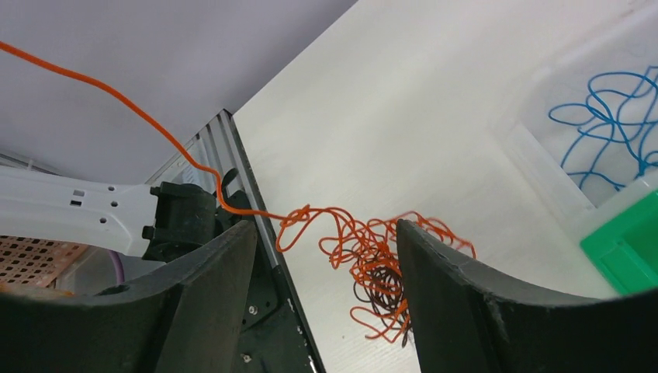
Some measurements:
left/right shift for the adjoining green plastic bin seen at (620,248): 19.6 cm to the right
the adjoining green plastic bin forward separation from the gripper tips along the approach axis: 2.7 cm
